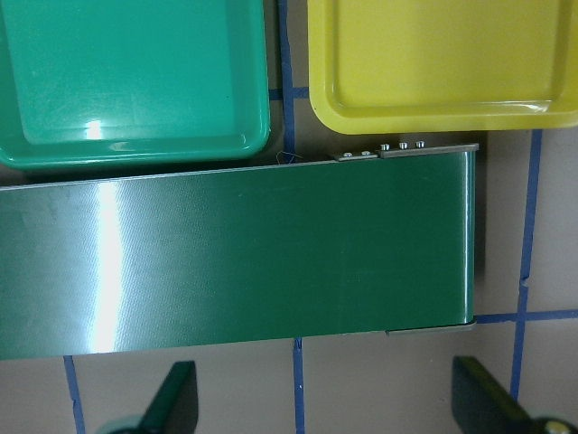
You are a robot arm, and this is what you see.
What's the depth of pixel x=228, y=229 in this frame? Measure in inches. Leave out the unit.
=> 13.6
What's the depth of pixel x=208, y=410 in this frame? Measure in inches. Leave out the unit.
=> 18.2
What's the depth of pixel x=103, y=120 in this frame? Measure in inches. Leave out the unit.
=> 15.3
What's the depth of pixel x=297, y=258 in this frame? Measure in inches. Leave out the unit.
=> 13.9
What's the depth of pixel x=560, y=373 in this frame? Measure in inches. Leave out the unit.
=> 18.1
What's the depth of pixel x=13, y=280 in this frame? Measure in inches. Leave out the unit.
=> 13.8
